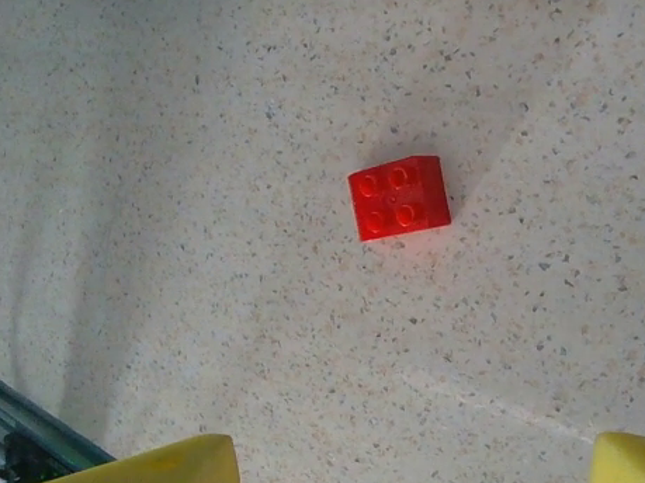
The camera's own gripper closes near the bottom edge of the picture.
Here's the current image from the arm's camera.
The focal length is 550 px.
<question>Find the depth of the red lego. Use meters. Leave out the unit.</question>
<answer>0.238</answer>
<question>Sideways adjustment for the red lego in meters?</question>
<answer>0.004 to the left</answer>
